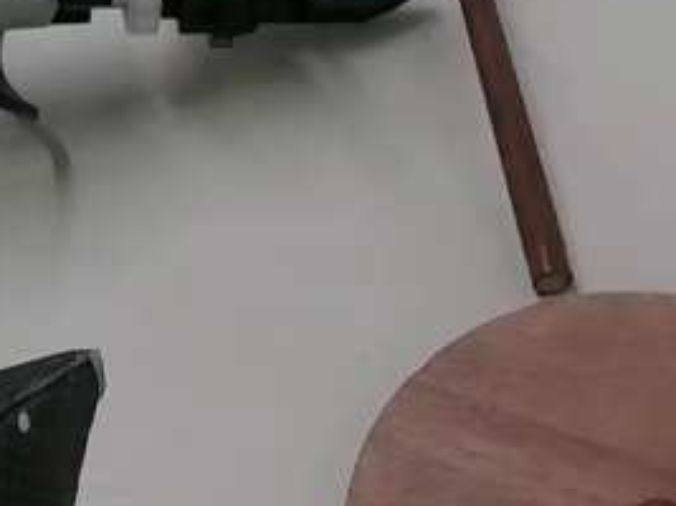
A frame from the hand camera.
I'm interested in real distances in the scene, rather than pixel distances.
The distance of the point at 431,241 from the point at 487,34 is about 91 mm.
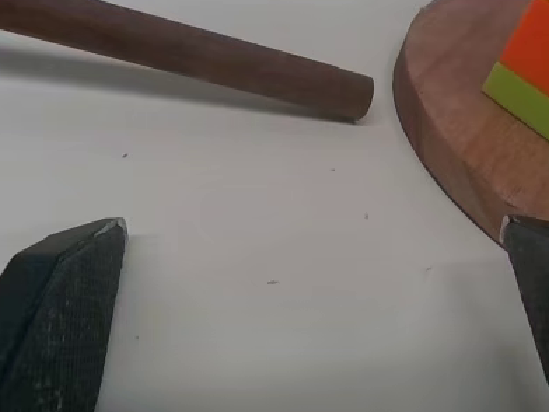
The distance of the point at 446,111 from the point at 327,69 is about 31 mm.
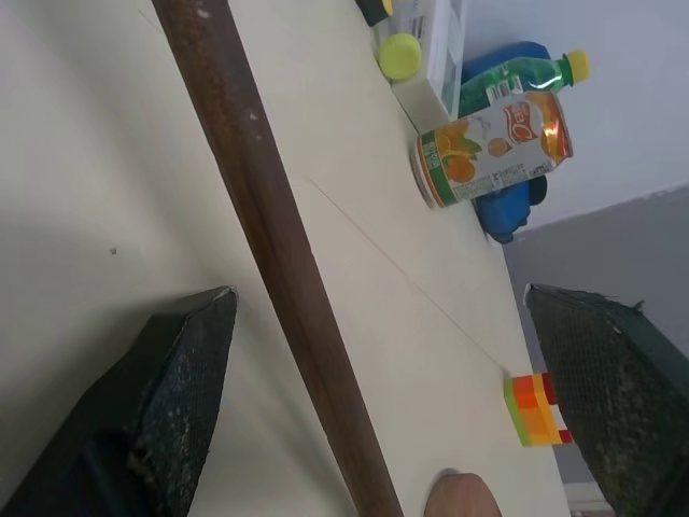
The distance of the point at 156,260 from the point at 55,80 is about 43 mm.
